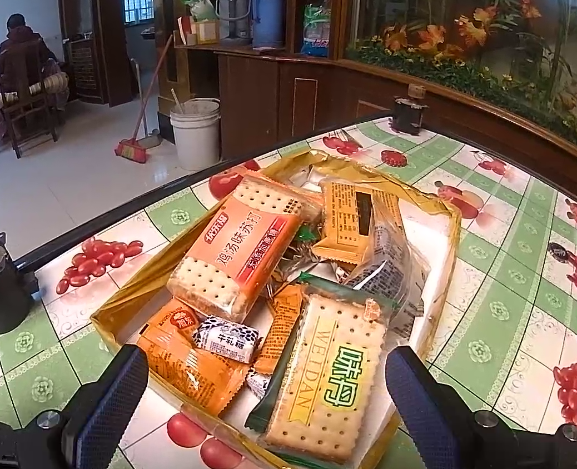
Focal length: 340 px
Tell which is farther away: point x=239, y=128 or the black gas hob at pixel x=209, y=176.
not found
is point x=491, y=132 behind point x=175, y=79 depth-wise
nope
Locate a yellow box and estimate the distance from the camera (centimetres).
x=451, y=251, 28 centimeters
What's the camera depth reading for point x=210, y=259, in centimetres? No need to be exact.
23
